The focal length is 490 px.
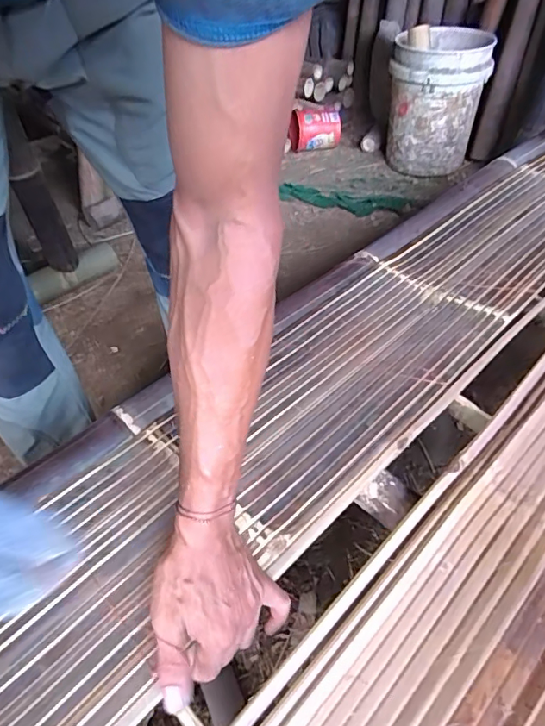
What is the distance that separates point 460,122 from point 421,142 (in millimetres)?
121

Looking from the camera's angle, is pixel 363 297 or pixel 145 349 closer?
pixel 363 297

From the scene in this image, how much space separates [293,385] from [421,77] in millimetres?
1251

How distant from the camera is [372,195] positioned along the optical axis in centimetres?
156.7

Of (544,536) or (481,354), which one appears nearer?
(544,536)

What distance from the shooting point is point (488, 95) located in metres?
1.556

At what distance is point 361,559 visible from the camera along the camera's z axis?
77.8cm

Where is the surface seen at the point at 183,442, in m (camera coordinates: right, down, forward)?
(-0.063, 0.057, 0.348)

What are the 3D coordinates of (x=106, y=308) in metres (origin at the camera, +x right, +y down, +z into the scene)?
(-0.420, -0.139, 1.242)

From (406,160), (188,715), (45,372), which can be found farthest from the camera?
(406,160)

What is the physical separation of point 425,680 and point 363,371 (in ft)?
1.026

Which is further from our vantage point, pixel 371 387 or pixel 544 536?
pixel 371 387

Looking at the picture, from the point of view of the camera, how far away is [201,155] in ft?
0.852

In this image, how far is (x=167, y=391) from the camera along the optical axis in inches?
22.51

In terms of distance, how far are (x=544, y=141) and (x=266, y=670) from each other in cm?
109.4

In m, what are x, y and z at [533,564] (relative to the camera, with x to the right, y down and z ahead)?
(0.223, 0.172, 0.420)

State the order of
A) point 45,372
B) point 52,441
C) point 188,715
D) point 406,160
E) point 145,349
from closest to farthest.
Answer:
point 188,715 → point 45,372 → point 52,441 → point 145,349 → point 406,160

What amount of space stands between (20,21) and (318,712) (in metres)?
0.616

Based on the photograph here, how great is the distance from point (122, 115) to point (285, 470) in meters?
0.417

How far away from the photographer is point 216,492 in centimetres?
35.7

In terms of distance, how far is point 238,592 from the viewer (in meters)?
0.378

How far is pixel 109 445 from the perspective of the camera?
0.531 metres

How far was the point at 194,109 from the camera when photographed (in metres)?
0.244
